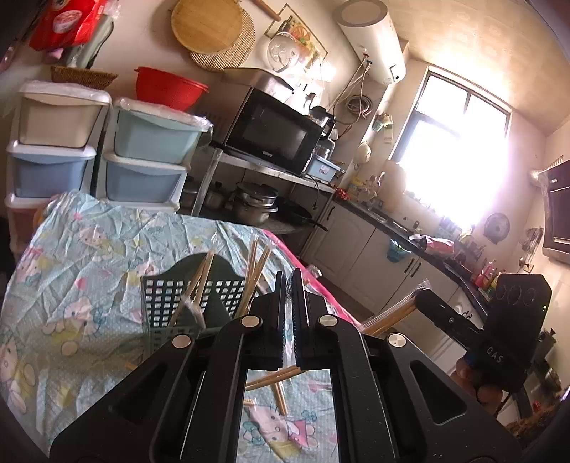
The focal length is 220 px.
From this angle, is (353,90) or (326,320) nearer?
(326,320)

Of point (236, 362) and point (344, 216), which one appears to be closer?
point (236, 362)

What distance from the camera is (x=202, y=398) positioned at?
4.1 centimetres

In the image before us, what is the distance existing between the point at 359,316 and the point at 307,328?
1.69m

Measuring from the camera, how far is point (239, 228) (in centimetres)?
75.6

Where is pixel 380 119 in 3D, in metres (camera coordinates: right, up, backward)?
(0.921, 1.032, -1.779)

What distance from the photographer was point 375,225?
154.6 cm

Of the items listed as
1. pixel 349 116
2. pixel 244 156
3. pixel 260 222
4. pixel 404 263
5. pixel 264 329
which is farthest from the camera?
pixel 349 116

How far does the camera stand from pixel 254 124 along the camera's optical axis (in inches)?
30.36

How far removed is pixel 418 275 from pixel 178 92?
68.33 inches

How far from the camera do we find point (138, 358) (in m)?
0.21

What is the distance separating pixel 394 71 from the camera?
1378 mm

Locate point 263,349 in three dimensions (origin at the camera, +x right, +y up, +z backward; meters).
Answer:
(-0.007, -0.042, -0.067)

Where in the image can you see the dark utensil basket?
(185, 303)

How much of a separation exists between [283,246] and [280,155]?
0.39 meters

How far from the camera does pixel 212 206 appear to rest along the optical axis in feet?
3.71

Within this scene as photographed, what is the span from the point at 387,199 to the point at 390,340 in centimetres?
214.8

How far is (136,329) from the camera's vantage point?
25.3 centimetres

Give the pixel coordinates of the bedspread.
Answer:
[89,249]
